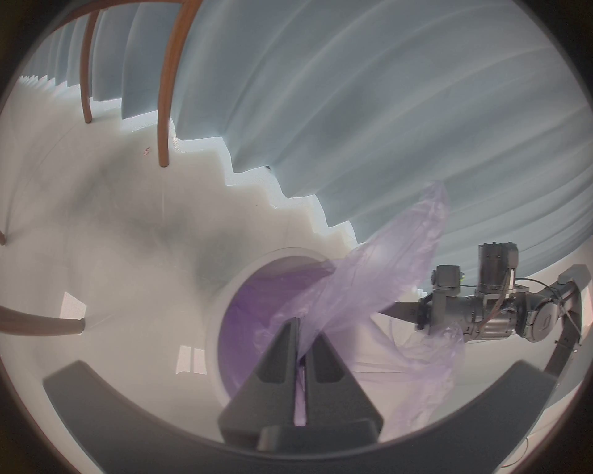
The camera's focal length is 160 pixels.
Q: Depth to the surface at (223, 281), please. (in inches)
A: It's about 14.0 in away.
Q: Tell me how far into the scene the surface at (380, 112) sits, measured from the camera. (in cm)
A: That's 25.1 cm.
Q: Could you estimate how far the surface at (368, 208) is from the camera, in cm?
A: I'd say 49.1 cm.
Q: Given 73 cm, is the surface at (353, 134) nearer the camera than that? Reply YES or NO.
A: YES
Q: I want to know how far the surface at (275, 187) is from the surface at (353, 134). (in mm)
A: 315 mm
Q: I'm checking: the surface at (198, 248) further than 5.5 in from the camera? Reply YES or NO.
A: YES
